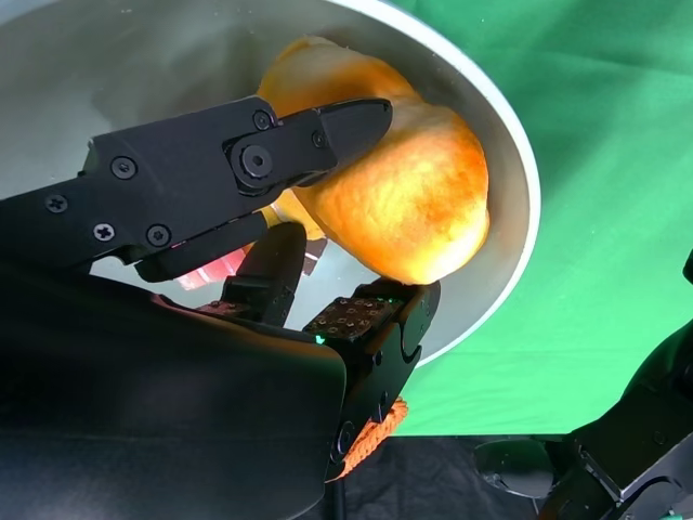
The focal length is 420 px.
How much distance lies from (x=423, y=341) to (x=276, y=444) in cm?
14.1

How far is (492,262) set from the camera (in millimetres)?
171

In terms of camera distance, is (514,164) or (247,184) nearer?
(247,184)

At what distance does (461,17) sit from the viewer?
177 mm

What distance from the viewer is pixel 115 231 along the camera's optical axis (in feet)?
0.226

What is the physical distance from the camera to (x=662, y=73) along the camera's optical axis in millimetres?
205

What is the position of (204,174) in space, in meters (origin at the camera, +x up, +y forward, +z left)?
(0.016, 0.077, 0.027)

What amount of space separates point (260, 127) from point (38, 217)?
41mm

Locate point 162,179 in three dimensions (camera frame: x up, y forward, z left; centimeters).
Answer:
(1.4, 7.3, 3.3)

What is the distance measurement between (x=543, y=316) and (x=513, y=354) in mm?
63

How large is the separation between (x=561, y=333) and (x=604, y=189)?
0.567ft

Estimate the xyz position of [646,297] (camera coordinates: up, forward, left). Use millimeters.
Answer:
(-33, 356, -253)

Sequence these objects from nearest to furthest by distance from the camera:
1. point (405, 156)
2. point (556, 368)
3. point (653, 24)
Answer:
point (405, 156) → point (653, 24) → point (556, 368)

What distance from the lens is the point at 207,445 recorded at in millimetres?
60

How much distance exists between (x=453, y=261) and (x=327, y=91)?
0.062 m

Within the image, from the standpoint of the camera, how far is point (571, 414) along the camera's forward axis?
54.7 centimetres

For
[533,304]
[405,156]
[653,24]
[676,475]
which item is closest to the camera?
[405,156]

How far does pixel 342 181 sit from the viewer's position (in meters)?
0.114

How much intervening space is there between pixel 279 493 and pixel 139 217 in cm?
5.2

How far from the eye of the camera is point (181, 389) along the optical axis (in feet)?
0.191

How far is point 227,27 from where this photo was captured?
0.168 meters

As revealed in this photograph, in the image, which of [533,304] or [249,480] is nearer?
[249,480]

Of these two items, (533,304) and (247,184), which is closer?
(247,184)
